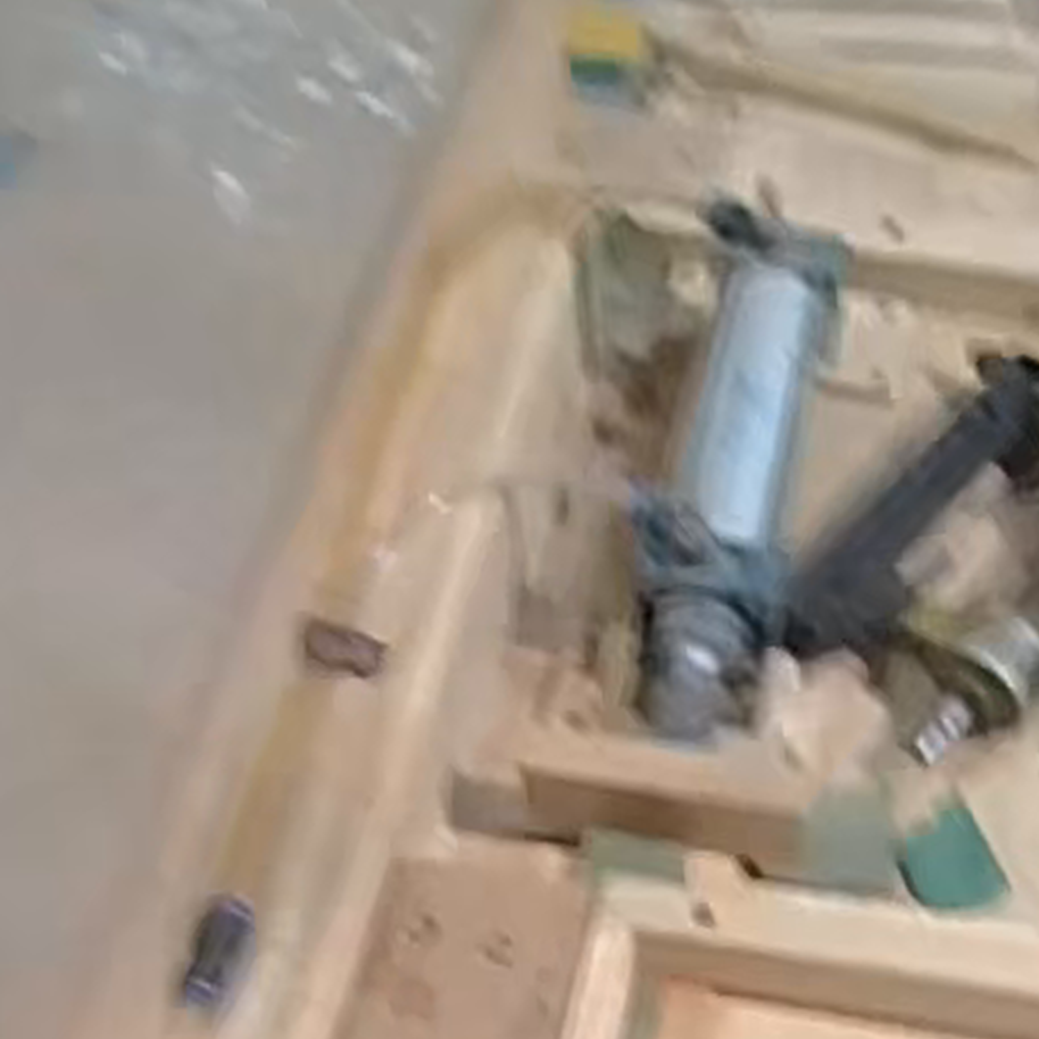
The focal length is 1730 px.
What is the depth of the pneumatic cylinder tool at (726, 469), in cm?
78.1
